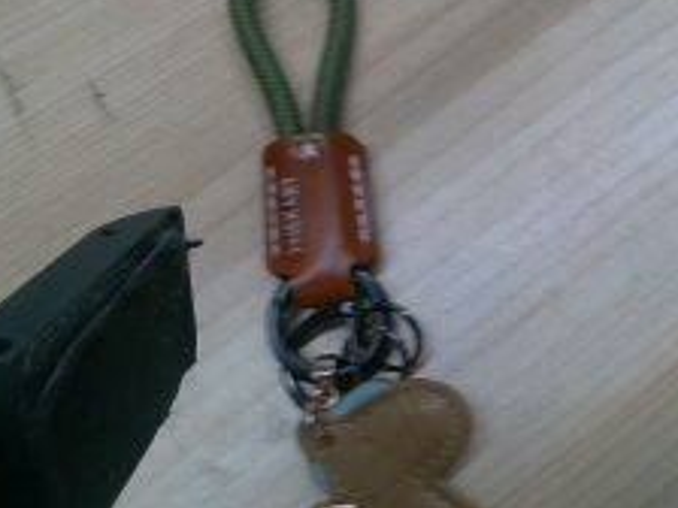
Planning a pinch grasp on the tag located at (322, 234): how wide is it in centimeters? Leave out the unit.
2.3
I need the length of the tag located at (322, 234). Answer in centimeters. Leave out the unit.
3.9
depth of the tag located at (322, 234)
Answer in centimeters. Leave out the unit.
14.4
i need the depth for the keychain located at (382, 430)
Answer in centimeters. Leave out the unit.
12.9
